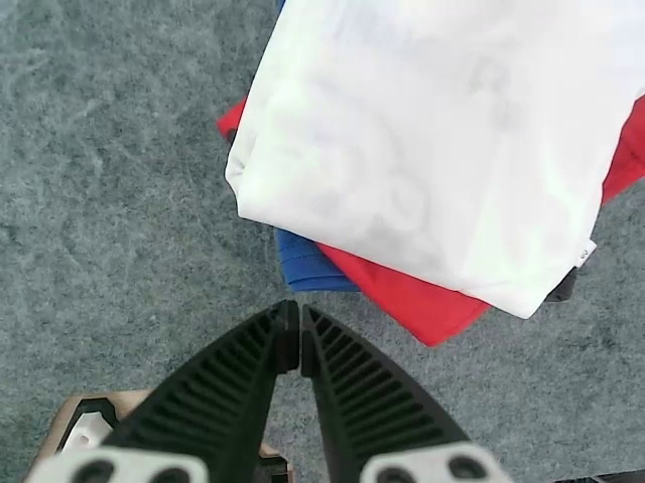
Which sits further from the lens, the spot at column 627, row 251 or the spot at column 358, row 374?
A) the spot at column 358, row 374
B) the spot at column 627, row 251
B

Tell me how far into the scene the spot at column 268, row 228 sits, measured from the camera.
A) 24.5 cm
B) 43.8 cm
A

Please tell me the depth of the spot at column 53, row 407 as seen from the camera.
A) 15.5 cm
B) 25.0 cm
B

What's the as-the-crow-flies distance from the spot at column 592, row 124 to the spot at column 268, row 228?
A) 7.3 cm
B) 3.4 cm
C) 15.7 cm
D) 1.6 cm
C

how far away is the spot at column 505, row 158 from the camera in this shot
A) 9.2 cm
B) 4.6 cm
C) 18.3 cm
C

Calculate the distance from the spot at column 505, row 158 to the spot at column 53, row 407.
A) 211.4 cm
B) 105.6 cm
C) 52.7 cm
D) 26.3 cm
D

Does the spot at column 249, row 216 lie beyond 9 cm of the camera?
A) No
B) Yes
B

